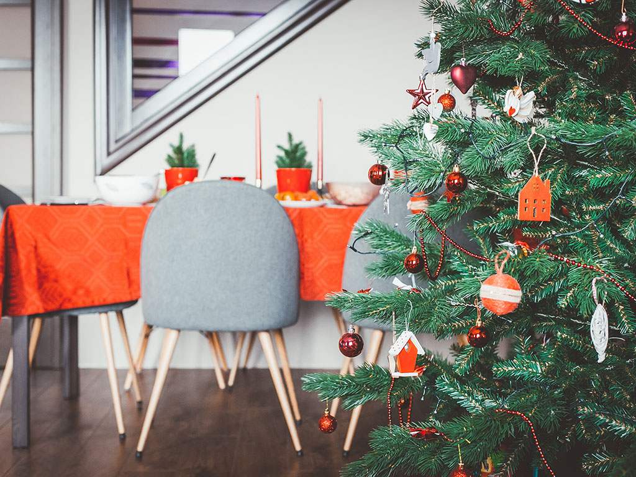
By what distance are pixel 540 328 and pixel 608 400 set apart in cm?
18

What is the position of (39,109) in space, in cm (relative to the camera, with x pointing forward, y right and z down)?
(252, -120, -56)

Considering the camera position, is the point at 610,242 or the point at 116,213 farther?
the point at 116,213

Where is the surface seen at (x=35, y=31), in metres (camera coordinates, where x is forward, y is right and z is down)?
(2.49, -1.21, -0.88)

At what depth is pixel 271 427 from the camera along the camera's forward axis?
6.02 ft

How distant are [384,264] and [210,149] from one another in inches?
65.9

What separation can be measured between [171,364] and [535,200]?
2.09 meters

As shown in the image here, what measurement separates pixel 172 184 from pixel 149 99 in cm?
87

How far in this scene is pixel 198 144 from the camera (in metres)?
2.58

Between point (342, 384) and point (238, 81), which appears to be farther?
point (238, 81)

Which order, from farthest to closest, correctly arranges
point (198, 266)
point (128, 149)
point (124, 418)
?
point (128, 149)
point (124, 418)
point (198, 266)

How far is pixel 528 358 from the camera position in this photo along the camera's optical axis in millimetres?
935

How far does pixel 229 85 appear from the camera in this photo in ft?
8.48

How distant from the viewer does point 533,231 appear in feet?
3.13

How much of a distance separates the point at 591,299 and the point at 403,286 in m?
0.30

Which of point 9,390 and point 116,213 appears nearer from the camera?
point 116,213

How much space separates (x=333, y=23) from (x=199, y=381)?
64.5 inches

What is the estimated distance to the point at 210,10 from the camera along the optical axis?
2.68 m

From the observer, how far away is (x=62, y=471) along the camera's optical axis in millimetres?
1490

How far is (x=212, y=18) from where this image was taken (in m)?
2.66

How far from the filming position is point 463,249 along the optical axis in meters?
1.00

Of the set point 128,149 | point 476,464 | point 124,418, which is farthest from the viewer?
point 128,149

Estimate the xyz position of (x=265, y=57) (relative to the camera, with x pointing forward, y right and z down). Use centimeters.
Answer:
(257, -23, -80)
